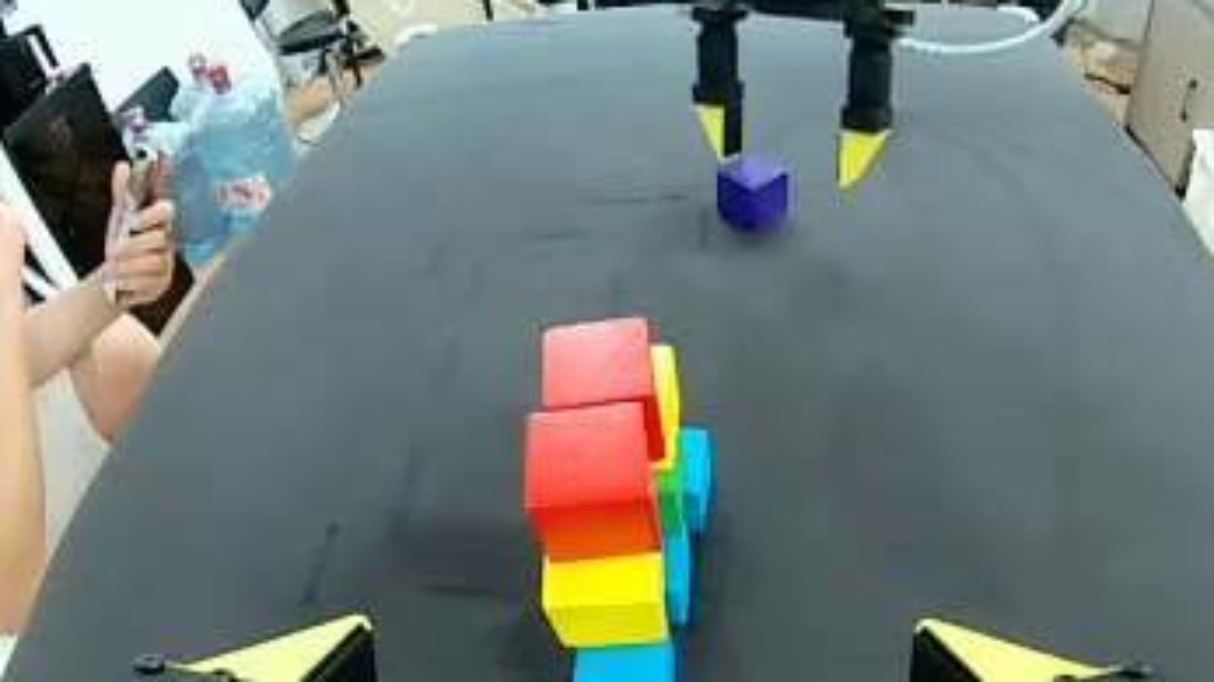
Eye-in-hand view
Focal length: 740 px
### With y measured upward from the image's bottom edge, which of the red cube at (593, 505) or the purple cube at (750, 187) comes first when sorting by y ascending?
The red cube

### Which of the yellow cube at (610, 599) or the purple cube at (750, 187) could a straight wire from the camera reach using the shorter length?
The yellow cube

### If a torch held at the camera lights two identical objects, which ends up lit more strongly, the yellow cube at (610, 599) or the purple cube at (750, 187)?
The yellow cube

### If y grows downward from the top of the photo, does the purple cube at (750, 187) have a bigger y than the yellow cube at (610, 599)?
No

